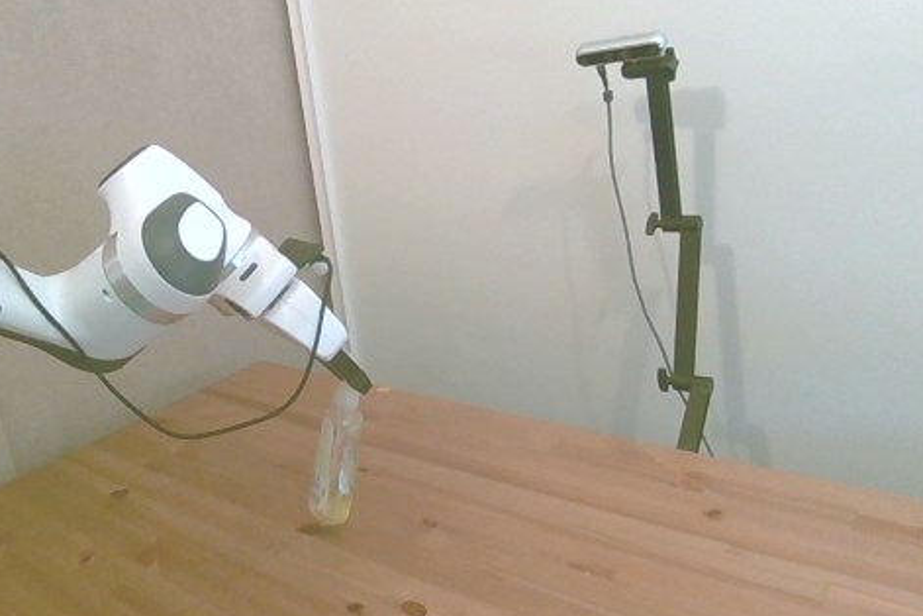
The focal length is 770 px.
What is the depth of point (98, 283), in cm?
65.6
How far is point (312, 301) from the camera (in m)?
0.727
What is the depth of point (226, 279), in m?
0.746
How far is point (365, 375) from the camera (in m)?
0.855
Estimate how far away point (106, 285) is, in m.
0.652
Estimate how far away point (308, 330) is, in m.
0.726
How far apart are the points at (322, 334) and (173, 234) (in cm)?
17.3
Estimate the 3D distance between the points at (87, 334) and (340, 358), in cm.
26.9
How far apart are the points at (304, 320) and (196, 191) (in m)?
0.159
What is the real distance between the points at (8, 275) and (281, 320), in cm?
23.4
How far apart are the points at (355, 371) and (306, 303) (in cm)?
15.1
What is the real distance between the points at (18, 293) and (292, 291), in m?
0.235
